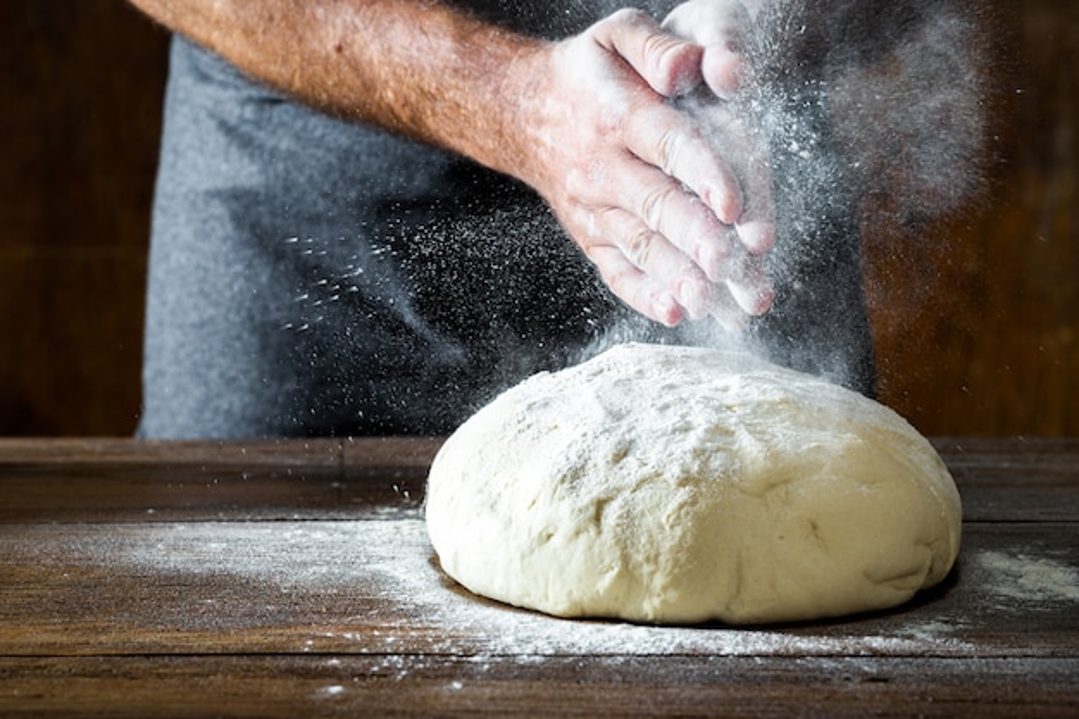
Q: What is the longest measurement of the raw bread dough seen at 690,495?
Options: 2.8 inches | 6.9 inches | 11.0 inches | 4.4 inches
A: 11.0 inches
